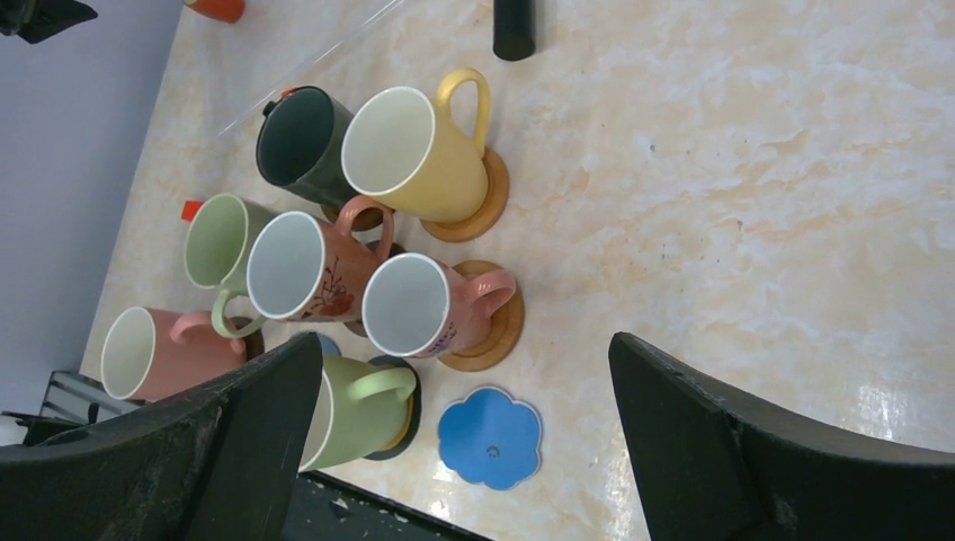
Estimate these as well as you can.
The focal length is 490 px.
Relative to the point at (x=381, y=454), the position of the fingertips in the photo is higher.
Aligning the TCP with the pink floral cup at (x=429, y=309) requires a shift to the left.
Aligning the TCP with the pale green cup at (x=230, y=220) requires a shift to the left.
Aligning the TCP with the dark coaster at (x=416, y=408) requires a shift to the left.
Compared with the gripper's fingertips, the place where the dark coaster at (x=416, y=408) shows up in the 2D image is lower.
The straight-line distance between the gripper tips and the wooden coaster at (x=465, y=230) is 26.9 cm.
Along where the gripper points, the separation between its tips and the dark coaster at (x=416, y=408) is 9.7 cm.
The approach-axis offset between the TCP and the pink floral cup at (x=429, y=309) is 12.0 cm.
